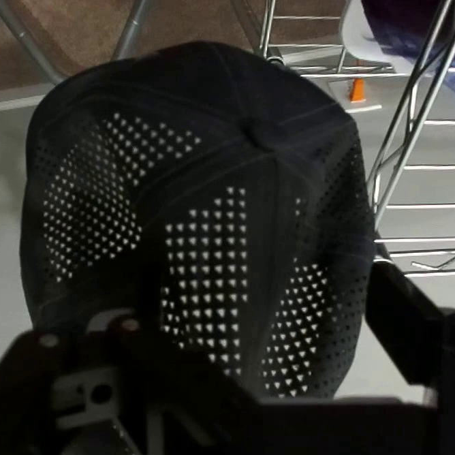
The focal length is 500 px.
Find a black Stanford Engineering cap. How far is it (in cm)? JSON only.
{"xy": [198, 216], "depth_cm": 15.4}
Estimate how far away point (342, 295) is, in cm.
19.1
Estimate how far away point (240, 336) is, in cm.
15.1
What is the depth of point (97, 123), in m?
0.18
